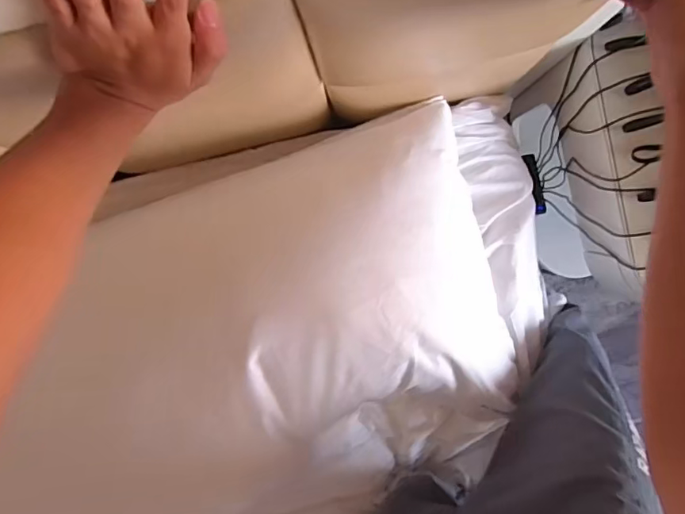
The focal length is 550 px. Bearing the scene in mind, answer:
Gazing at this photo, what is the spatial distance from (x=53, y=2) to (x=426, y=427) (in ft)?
2.275

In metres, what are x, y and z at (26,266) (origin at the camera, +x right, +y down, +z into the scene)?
(-0.140, 0.003, 0.283)

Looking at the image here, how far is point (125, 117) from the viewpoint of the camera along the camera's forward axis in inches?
14.84

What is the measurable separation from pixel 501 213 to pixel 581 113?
20.0cm

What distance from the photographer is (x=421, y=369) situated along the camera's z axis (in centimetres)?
63.1

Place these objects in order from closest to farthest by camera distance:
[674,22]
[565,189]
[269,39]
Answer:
1. [674,22]
2. [269,39]
3. [565,189]

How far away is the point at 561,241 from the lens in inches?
47.75

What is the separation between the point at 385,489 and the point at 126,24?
726mm

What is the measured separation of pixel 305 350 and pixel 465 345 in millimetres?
192

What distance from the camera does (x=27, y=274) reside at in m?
0.282

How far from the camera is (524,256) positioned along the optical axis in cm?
75.6

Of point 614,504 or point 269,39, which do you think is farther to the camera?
point 614,504

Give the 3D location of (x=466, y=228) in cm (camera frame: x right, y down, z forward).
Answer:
(16.2, -3.7, 68.7)

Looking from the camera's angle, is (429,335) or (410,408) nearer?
(429,335)

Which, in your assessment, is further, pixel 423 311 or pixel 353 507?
pixel 353 507

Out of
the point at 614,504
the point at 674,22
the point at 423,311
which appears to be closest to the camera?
the point at 674,22

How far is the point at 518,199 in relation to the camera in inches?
29.89

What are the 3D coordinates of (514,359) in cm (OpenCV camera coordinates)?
(23.3, 13.7, 72.0)

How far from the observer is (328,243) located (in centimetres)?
61.8

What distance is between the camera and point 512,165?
2.515 ft

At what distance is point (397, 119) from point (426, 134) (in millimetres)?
52

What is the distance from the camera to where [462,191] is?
27.07 inches

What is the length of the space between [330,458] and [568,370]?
0.342 metres
